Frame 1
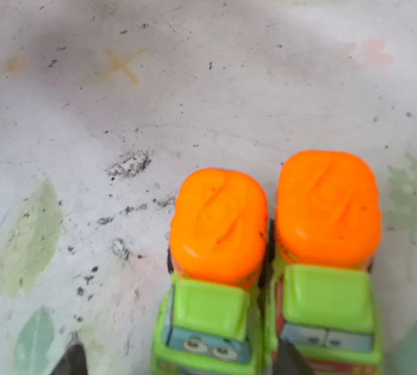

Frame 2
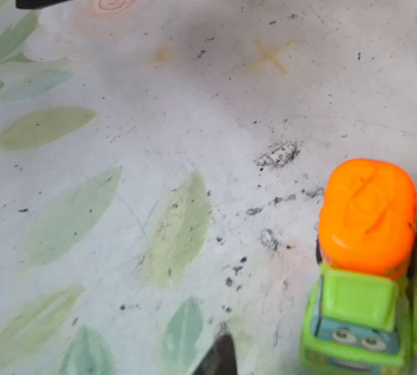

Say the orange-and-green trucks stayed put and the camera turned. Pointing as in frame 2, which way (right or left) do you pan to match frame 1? right
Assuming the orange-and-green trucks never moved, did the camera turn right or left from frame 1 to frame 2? left
